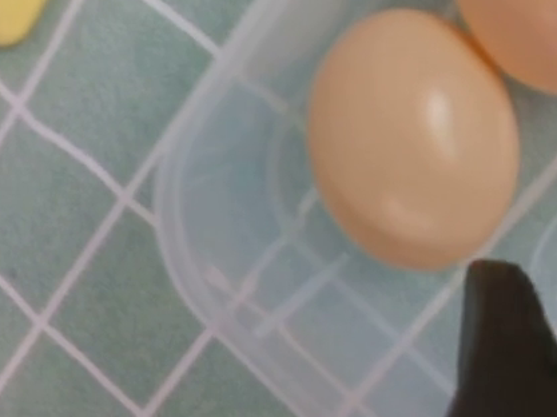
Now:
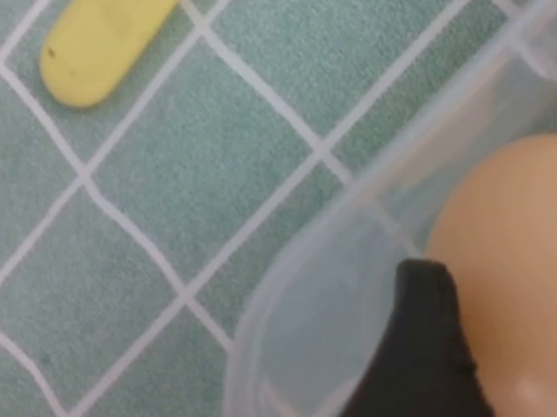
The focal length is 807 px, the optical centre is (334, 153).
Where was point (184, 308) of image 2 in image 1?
[126, 208]
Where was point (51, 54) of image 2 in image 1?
out of view
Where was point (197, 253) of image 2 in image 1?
[128, 160]
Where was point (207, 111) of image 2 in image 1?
[118, 35]
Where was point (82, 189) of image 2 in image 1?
[19, 118]
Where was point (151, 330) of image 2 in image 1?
[99, 232]
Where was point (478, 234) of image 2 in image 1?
[336, 98]
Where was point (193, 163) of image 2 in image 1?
[112, 83]
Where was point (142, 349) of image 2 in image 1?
[94, 249]
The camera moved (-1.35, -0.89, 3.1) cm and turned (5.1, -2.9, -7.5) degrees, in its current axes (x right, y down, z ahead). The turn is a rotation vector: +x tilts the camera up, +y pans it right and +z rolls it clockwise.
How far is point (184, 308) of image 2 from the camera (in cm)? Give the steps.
In image 1: (126, 208)
Lens distortion: small
Without the rotation = (126, 208) rotated by (-5.1, 2.9, 7.5) degrees = (157, 254)
Parallax in y = 254 − 308 = -54 px
Pixels from centre = 254 − 153 = 101 px
Depth = (focal length × move down − pixels from centre × move ahead) / parallax = (807 × (-0.89) − 101 × 3.1) / (-54) = (-718.23 − 313.1) / (-54) = -1031.33 / (-54) = 19.1 cm
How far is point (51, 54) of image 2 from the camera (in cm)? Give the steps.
In image 1: out of view, so can't triangulate
Estimated depth ≈ 19.7 cm
